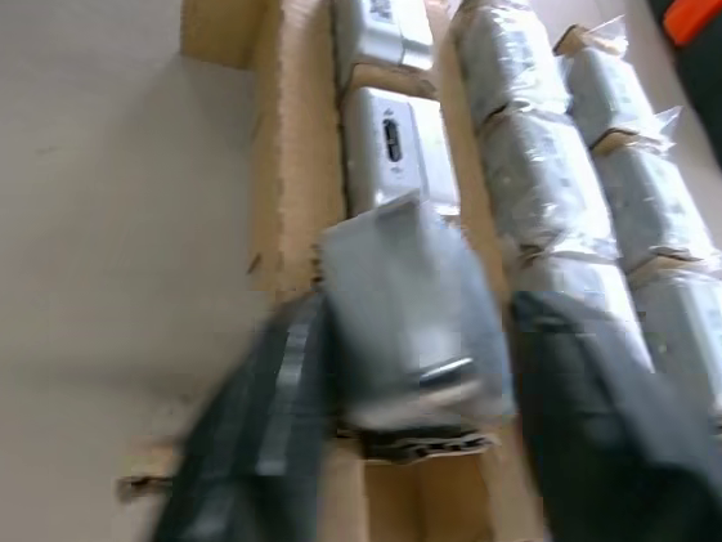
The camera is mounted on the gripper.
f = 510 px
| farther from camera (the point at (381, 149) vs the point at (542, 502)) | The point at (381, 149) |
| more remote of the point at (62, 371) and the point at (362, 371) | The point at (62, 371) |
| deeper of the point at (494, 449) and the point at (339, 142) | The point at (339, 142) |
| the point at (461, 398) camera distance | 76 millimetres |
